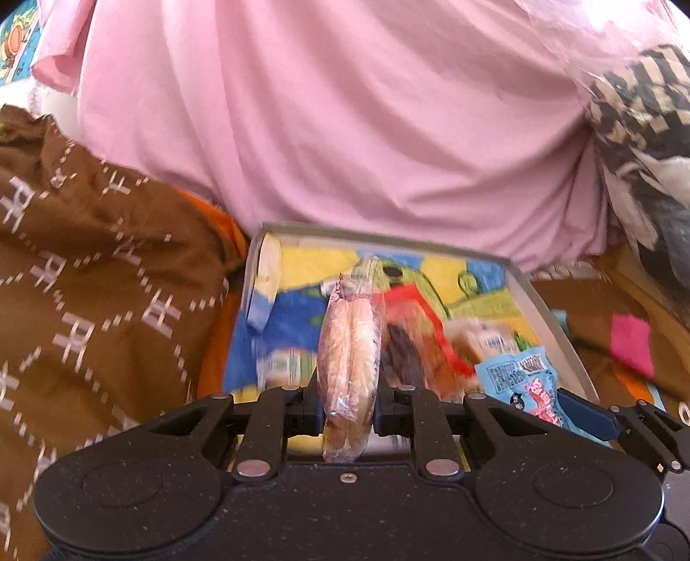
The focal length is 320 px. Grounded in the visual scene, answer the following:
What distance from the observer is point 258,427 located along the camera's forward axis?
2.91 inches

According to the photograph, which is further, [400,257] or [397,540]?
[400,257]

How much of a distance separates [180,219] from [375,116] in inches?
9.85

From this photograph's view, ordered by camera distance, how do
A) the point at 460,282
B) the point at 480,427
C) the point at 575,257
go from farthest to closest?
1. the point at 575,257
2. the point at 460,282
3. the point at 480,427

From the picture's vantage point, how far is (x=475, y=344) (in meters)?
0.286

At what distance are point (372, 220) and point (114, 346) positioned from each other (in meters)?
0.319

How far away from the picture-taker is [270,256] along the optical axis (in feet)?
1.120

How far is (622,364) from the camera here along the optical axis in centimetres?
28.4

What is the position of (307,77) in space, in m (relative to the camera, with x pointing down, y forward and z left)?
(-0.253, 0.306, 0.047)

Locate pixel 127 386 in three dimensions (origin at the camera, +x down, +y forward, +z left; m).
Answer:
(0.056, 0.163, 0.140)

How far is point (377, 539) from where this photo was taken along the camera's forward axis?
0.137ft

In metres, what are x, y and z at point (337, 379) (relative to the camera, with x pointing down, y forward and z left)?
(0.028, 0.108, 0.004)

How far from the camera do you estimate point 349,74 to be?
1.018 ft

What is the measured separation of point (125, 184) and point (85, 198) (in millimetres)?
69

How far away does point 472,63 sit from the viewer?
0.334 m

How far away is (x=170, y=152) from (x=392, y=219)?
0.282m

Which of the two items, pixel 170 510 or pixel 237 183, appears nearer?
pixel 170 510

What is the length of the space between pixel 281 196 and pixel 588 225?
0.511 m

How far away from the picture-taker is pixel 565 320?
0.327 metres

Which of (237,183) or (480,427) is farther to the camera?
(237,183)

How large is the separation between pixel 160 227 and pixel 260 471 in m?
0.214

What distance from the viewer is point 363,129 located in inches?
13.63

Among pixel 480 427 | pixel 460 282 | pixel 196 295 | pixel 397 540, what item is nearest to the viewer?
pixel 397 540
